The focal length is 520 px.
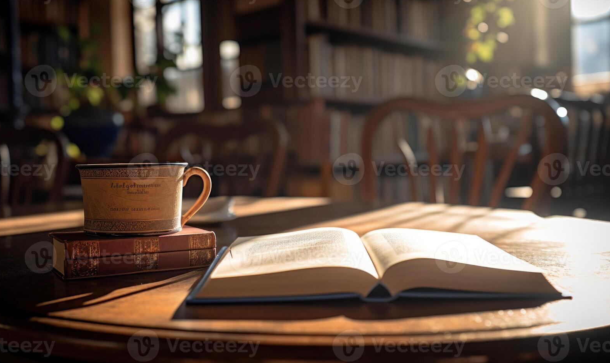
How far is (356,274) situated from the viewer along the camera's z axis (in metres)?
0.39

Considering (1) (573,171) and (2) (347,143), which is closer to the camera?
(1) (573,171)

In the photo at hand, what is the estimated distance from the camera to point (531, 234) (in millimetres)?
701

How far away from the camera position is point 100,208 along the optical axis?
52 centimetres

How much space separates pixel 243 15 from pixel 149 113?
140 cm

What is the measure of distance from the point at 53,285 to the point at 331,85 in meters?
2.58

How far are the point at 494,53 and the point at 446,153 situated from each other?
168 cm

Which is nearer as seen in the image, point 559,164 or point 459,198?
point 559,164

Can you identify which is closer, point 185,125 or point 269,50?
point 185,125

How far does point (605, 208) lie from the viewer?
84.4 inches

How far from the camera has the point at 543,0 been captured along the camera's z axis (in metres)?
4.15

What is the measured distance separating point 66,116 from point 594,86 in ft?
12.2

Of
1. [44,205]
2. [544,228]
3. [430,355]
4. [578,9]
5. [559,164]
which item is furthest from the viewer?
[578,9]

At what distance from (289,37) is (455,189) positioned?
1.64m

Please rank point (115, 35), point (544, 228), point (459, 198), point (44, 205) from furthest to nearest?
1. point (115, 35)
2. point (459, 198)
3. point (44, 205)
4. point (544, 228)

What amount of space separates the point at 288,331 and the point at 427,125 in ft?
3.62

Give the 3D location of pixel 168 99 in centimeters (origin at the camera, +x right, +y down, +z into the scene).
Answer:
(-132, -79, 505)

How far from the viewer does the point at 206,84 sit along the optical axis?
10.6ft

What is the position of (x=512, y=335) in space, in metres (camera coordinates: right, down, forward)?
(0.12, 0.09, 0.30)

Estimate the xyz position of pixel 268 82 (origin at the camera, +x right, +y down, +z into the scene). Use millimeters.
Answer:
(-201, -548, 2891)

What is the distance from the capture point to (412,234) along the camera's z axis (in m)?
0.56

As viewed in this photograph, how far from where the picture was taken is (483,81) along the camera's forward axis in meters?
4.01

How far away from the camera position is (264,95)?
287 centimetres
